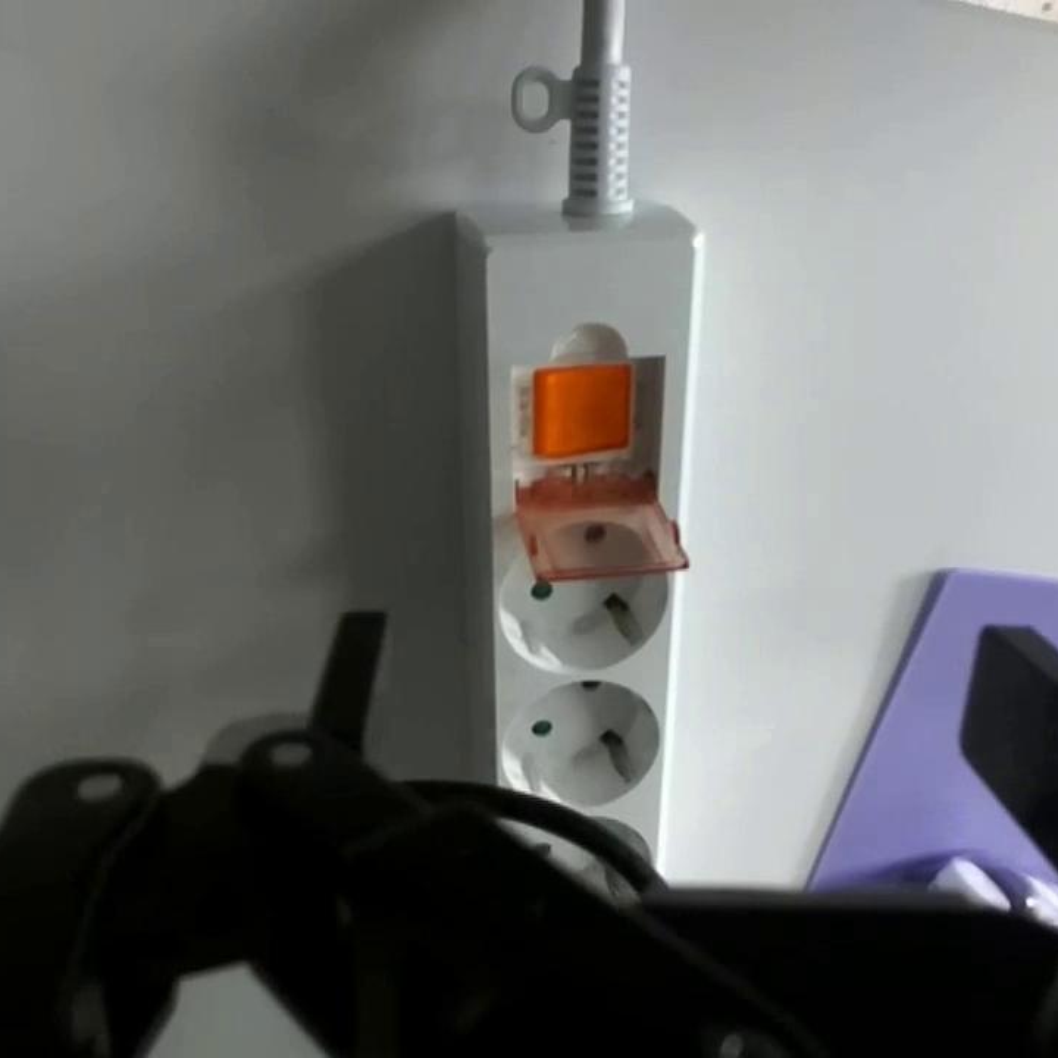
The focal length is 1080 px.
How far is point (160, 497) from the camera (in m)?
0.276
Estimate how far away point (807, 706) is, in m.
0.333
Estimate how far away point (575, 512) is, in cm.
24.7
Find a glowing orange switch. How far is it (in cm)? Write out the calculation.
Position in the image: (578, 394)
Edge pixels: (532, 410), (631, 410)
Apparent size = 631 - 532 = 99 px
True size ≈ 2.2 cm
Distance from the camera = focal length * true size / apparent size = 1080 * 2.2 / 99 = 24.0 cm
